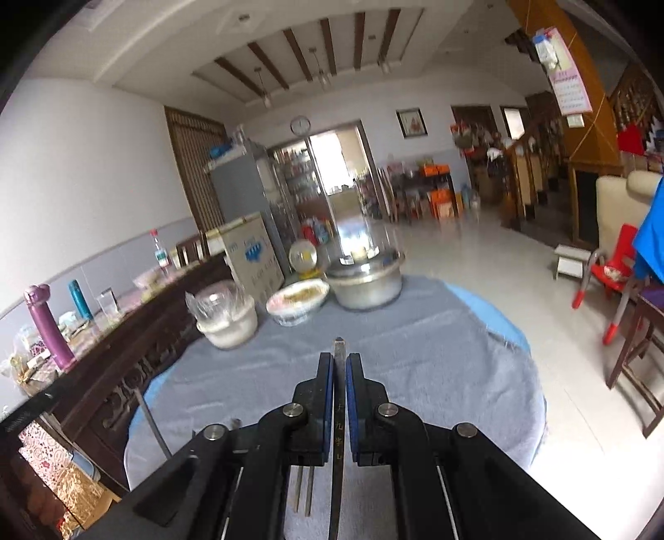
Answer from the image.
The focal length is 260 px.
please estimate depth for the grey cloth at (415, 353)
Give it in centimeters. 42.8 cm.
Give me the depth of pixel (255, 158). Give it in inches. 105.5 in.
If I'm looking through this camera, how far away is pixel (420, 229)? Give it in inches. 137.7 in.
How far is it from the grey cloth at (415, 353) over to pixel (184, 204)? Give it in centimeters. 268.0 cm.
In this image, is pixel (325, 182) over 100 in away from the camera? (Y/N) Y.
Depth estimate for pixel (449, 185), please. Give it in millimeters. 3579 mm.
